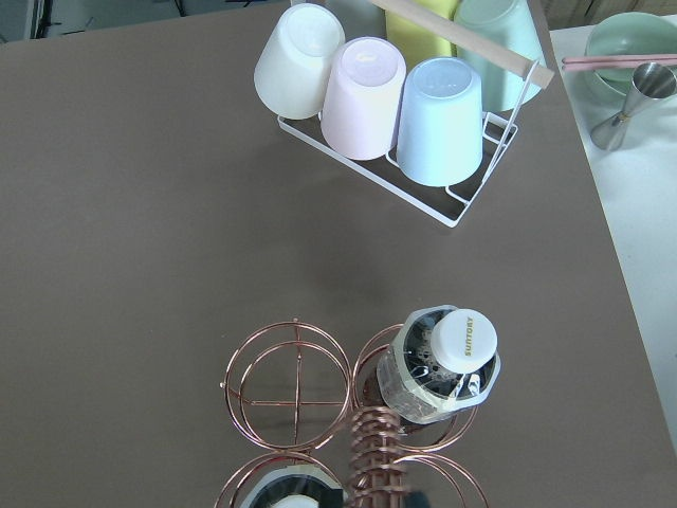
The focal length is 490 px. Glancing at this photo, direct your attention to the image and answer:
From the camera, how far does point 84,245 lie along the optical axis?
524mm

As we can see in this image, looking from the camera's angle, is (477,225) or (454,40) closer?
(454,40)

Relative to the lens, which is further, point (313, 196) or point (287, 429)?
point (313, 196)

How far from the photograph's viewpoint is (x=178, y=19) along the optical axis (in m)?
0.609

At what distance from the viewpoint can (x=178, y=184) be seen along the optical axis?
1.770 feet

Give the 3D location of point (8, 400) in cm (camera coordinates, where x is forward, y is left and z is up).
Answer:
(47.7, 32.2, -14.0)

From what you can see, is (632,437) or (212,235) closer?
(632,437)

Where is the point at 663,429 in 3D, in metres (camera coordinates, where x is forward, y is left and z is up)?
(0.435, -0.289, -0.153)

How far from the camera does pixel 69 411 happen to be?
47.1 centimetres

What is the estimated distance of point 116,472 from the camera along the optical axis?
451 millimetres

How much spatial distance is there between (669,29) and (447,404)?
1.948ft

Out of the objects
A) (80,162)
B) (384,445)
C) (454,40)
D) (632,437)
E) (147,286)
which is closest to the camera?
(384,445)

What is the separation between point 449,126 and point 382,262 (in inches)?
6.53

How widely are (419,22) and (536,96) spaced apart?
21.9 cm

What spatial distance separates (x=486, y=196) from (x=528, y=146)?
0.075m

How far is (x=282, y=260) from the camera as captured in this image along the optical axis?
0.505m

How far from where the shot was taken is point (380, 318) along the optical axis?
481 mm

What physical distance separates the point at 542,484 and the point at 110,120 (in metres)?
0.585

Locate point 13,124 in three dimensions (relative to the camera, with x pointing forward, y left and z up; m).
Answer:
(0.576, 0.383, 0.156)

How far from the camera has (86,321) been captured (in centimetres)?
49.7

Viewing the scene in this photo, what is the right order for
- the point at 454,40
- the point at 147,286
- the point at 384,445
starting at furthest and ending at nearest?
the point at 147,286, the point at 454,40, the point at 384,445

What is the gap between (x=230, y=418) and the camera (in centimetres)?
46.0

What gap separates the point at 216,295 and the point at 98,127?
25.3 centimetres
